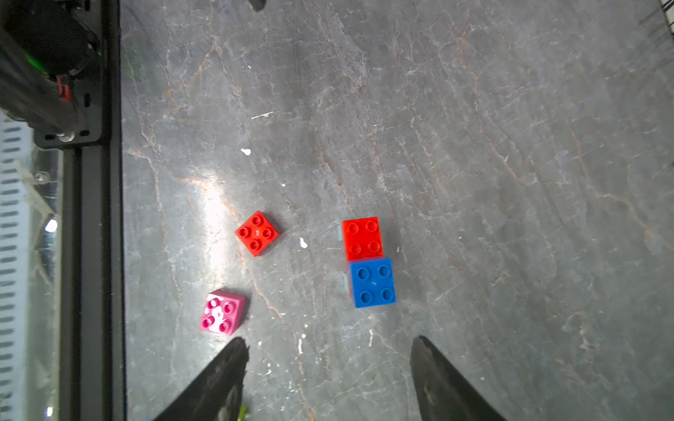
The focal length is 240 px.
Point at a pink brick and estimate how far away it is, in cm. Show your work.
Location: (223, 310)
Edges: (204, 308), (240, 317)
Size in pixels = √((240 − 204)² + (317 − 308)²) = 37 px
Real size ≈ 3.4 cm
Distance = focal length × real size ÷ size in pixels = 240 × 3.4 ÷ 37 = 22.1 cm
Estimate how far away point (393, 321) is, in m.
0.25
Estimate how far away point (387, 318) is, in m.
0.25
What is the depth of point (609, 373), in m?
0.25
